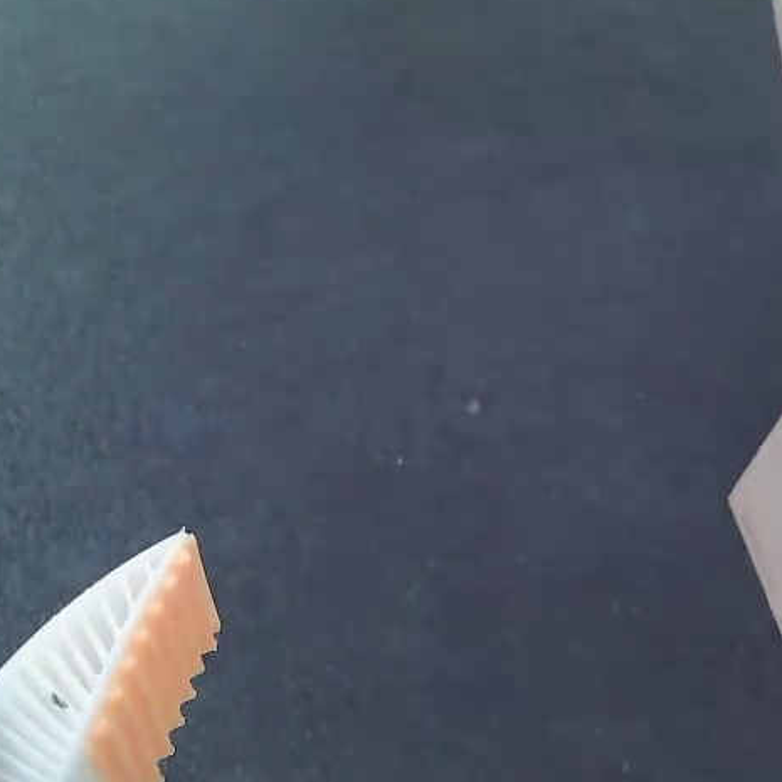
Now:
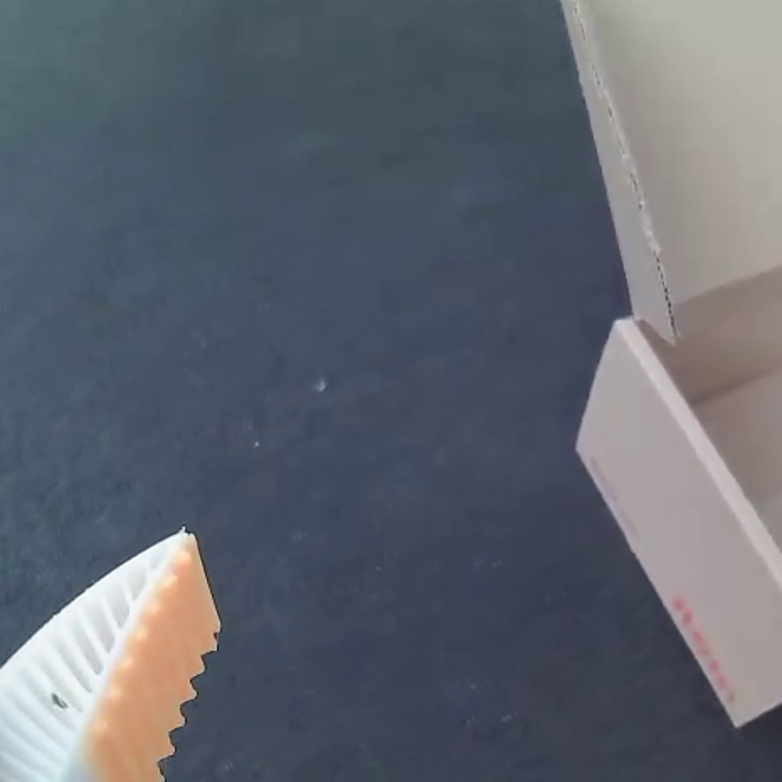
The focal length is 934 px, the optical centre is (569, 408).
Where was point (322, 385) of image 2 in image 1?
[473, 406]
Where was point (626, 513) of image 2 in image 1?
[771, 574]
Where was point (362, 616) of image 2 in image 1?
[492, 650]
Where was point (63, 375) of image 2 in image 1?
[191, 362]
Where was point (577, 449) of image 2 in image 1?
[729, 502]
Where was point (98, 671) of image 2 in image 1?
on the gripper
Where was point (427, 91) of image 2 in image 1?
[599, 102]
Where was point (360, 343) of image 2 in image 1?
[516, 366]
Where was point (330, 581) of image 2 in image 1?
[463, 611]
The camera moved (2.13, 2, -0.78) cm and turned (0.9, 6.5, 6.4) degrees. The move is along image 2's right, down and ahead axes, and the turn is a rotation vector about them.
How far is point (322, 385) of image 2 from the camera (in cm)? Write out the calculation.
Same point in image 1: (473, 406)
Lens distortion: too large to triangulate
Estimated depth ≈ 35.8 cm
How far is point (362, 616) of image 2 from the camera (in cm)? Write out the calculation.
Same point in image 1: (492, 650)
Lens distortion: too large to triangulate
Estimated depth ≈ 31.6 cm
